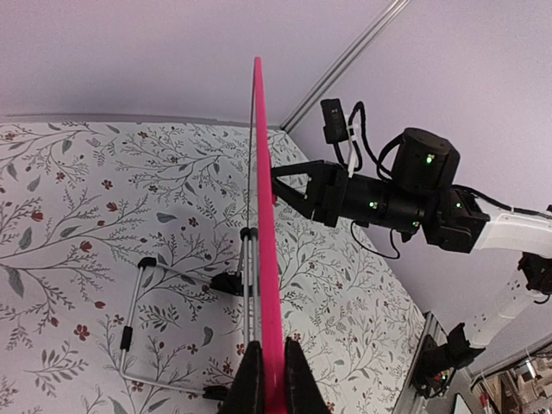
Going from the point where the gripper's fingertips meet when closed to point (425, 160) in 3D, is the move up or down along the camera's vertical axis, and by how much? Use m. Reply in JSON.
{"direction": "up", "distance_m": 0.097}

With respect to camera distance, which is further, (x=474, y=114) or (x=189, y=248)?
(x=474, y=114)

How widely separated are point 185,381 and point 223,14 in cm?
56.4

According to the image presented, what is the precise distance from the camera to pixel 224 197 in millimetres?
519

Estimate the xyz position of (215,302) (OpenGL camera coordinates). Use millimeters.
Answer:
(-77, -132, -371)

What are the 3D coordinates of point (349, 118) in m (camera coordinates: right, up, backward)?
(0.088, 0.097, -0.322)

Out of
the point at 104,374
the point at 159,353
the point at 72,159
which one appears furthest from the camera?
the point at 72,159

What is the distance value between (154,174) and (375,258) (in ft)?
1.887

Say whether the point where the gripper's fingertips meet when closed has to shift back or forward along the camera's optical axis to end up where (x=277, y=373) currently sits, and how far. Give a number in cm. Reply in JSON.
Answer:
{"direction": "back", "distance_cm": 1.9}

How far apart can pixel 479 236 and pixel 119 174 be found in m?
0.509

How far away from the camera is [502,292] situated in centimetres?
42.1

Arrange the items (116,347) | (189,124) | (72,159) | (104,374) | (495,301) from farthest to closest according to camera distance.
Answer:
1. (189,124)
2. (495,301)
3. (72,159)
4. (116,347)
5. (104,374)

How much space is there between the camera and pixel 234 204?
523 mm

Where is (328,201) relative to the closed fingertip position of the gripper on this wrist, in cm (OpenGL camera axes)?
(5.9, 5.4, -22.4)

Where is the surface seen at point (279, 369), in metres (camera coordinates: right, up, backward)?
(0.002, -0.048, -0.076)

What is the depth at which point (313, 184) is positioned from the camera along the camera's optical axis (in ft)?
1.084

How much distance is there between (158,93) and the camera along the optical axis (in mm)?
516

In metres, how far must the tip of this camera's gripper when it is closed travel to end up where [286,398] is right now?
0.029

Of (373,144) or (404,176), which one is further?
(373,144)

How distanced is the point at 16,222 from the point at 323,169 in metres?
0.366

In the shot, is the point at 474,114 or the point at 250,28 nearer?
the point at 250,28

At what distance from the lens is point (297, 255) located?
1.780 ft

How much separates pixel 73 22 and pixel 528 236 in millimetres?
714

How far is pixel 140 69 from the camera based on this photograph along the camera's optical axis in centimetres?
44.3

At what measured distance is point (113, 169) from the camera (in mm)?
396

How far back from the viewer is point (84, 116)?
0.421 metres

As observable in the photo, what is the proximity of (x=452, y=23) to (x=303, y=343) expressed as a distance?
33.60 inches
